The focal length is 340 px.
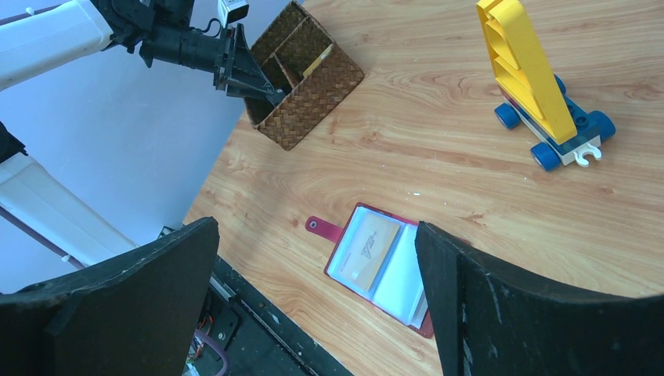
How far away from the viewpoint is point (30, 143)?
599 millimetres

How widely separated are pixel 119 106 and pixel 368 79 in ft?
1.646

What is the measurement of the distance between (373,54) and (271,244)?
0.357 meters

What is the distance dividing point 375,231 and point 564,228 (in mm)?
189

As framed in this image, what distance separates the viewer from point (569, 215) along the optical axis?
0.293 m

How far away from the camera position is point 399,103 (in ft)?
1.575

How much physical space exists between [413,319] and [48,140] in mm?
697

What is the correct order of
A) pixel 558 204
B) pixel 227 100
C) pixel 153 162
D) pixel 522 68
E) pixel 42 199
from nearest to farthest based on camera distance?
pixel 522 68 → pixel 558 204 → pixel 42 199 → pixel 153 162 → pixel 227 100

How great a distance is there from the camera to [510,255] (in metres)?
0.310

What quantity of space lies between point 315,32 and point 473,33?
0.284 meters

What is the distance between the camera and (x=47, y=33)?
1.309ft

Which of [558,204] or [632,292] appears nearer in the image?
[632,292]

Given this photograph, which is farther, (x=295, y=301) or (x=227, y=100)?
(x=227, y=100)

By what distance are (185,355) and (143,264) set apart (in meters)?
0.045

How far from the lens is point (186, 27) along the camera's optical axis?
48.5cm

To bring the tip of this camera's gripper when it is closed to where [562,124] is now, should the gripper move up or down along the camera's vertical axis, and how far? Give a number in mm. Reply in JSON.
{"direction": "up", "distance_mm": 66}

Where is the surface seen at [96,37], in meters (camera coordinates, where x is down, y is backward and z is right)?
(-0.194, -0.433, -0.302)

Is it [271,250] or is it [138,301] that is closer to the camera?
[138,301]

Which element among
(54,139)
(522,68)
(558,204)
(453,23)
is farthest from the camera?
(54,139)

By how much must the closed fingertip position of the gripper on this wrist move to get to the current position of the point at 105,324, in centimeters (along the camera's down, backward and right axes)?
(1.3, 7.4, -4.5)

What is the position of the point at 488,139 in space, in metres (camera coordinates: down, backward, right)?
(-0.052, -0.372, 0.177)

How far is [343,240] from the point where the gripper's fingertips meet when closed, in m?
0.285

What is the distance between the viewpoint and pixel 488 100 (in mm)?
392

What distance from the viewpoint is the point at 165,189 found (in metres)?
0.769

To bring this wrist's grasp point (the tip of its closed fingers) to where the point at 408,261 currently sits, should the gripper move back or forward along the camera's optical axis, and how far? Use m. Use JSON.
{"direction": "forward", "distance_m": 0.207}

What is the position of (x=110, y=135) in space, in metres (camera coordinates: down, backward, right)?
(-0.102, -0.675, -0.441)

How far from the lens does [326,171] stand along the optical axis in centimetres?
51.8
